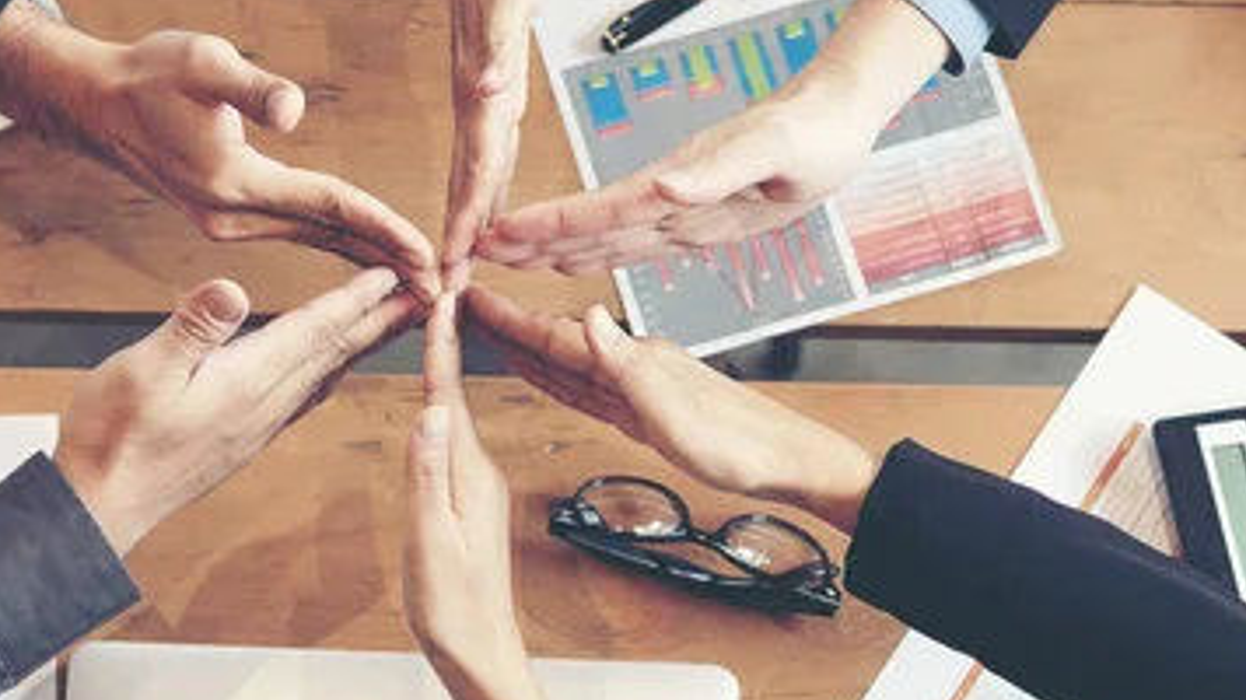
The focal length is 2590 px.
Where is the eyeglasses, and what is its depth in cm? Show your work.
Location: (694, 551)
Edge pixels: (554, 502), (838, 589)
Span in pixels = sqrt((838 - 554)^2 + (589 - 502)^2) = 297 px
True span ≈ 14.0 cm
Distance = focal length * true span / span in pixels = 2590 * 14.0 / 297 = 122.1 cm
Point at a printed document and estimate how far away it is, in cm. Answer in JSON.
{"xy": [757, 33], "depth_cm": 128.5}
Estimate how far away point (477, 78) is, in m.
1.206
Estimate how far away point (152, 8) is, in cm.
129.2
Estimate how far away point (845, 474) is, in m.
1.157
